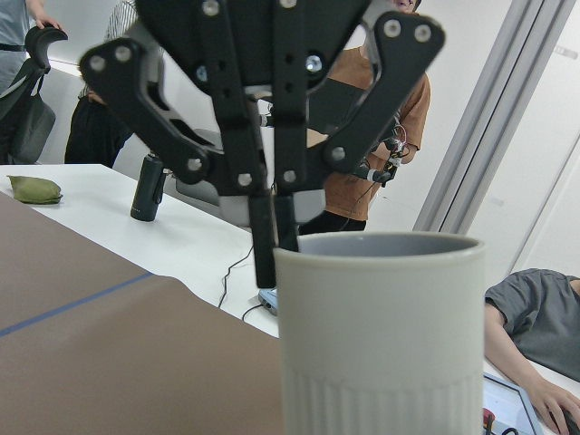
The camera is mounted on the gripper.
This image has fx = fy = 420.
I need the actual distance from the point at (119, 192) to the point at (405, 295), not the on-screen one. Use m. About 1.400 m, straight-line.
Compare the depth of the point at (405, 295) and the point at (551, 349); which is closer to the camera? The closer one is the point at (405, 295).
Report the point-to-point distance between the point at (498, 157) and the point at (551, 349). Use m. approx 0.965 m
